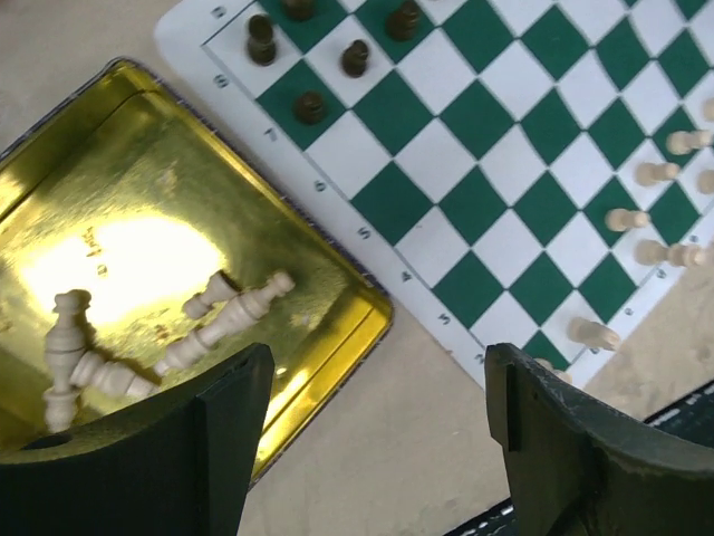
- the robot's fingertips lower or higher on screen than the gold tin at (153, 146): lower
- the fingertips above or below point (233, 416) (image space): above
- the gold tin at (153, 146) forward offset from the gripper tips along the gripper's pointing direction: 5 in
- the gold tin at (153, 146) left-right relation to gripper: left
